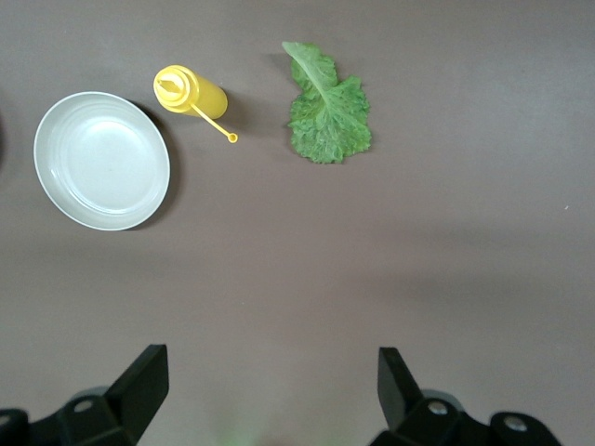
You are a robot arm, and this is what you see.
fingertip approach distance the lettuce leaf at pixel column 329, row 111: 13.5 in
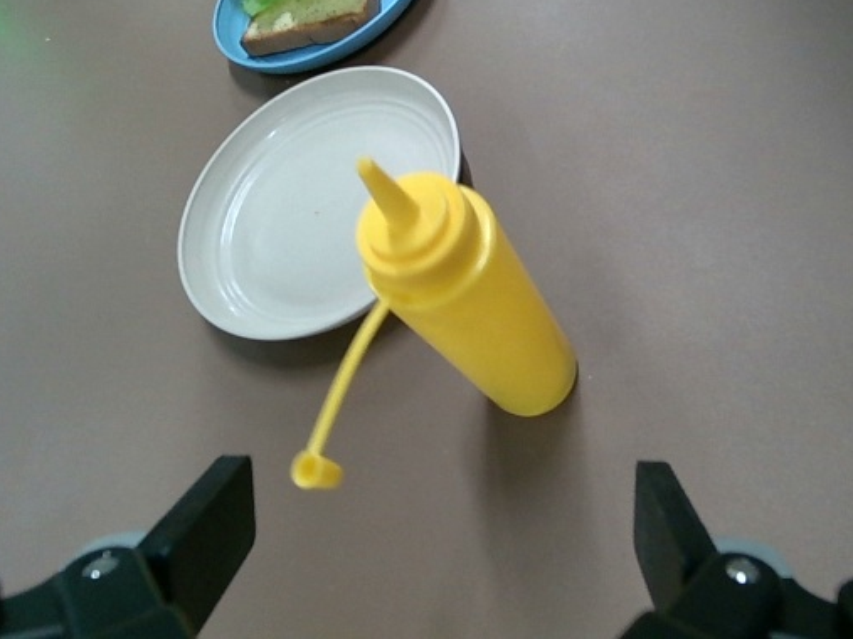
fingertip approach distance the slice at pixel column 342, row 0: 14.3 in
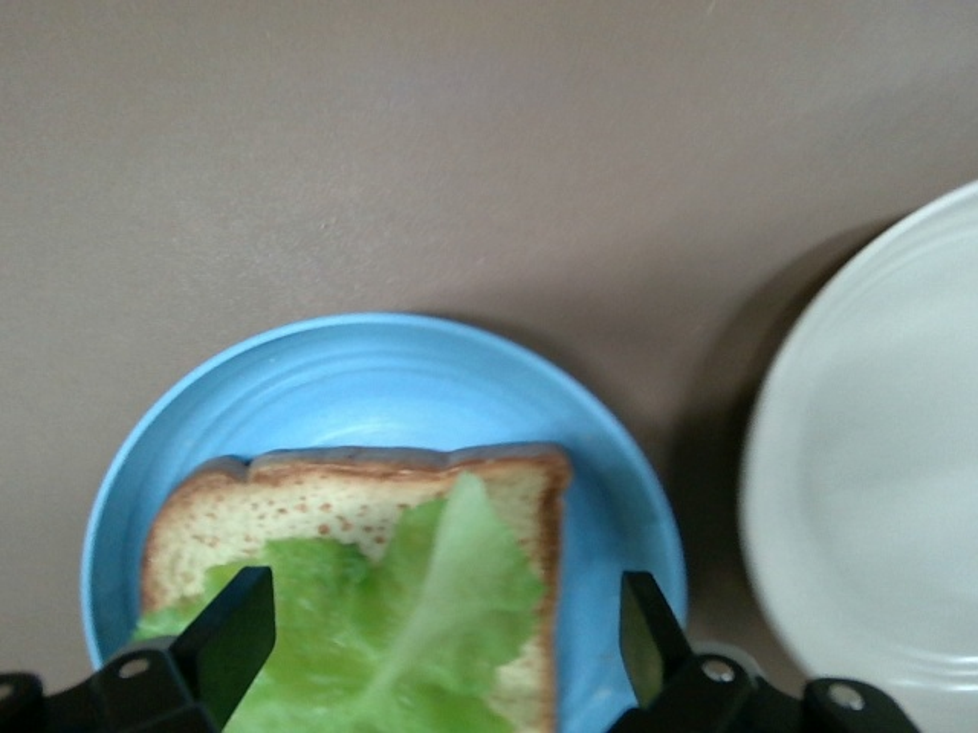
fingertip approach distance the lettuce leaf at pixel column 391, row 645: 0.4 in
